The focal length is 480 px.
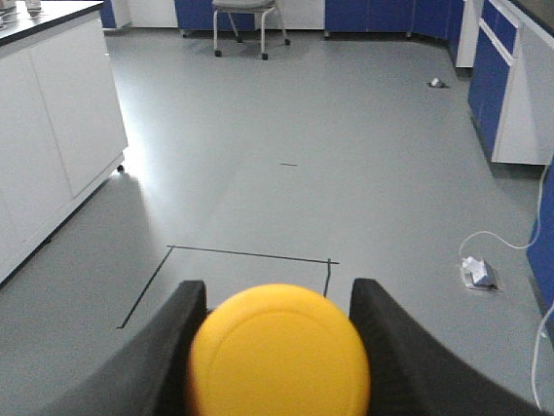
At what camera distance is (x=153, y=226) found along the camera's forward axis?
1.985 meters

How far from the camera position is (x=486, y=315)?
4.976 feet

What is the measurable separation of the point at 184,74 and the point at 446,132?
2.101 m

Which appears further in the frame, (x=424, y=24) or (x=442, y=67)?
(x=424, y=24)

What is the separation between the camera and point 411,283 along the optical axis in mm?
1648

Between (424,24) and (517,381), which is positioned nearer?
(517,381)

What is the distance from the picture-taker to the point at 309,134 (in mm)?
2700

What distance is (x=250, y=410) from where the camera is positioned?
0.085 meters

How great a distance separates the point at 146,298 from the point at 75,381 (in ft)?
1.118

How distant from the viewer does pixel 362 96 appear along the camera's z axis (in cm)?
317.4

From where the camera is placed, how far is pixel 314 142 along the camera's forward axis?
2611 mm

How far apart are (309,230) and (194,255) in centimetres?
46.0

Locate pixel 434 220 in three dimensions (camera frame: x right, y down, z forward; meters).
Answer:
(0.637, 0.051, 1.951)

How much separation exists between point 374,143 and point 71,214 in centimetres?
153.4

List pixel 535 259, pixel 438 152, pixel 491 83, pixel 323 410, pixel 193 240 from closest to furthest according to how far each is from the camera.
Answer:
pixel 323 410 → pixel 535 259 → pixel 193 240 → pixel 491 83 → pixel 438 152

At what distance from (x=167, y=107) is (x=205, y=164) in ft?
2.996

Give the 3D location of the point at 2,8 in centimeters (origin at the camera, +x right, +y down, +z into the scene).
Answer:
(-116.8, -85.2, 204.9)

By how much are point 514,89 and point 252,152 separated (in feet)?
4.110

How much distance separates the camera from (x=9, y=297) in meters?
1.657

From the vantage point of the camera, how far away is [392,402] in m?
0.087

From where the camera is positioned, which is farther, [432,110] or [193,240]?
[432,110]

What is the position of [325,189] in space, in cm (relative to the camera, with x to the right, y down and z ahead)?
(22.2, -8.4, 218.2)

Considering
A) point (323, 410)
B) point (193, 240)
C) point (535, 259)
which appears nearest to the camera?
point (323, 410)
